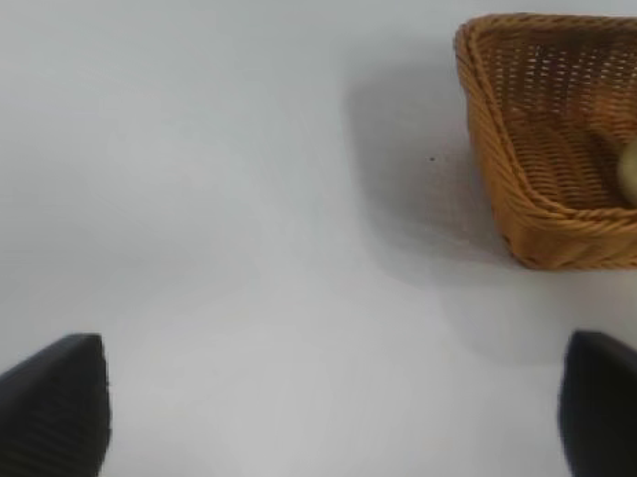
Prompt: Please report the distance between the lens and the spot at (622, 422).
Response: about 0.101 metres

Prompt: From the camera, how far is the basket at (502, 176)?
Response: about 0.413 metres

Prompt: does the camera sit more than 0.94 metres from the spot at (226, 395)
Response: nope

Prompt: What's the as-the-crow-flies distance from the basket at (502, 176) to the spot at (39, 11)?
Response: about 0.413 metres

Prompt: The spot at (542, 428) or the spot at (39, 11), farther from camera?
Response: the spot at (39, 11)

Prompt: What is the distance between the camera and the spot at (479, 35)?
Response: about 0.483 metres

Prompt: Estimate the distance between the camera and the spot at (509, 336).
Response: about 0.432 metres

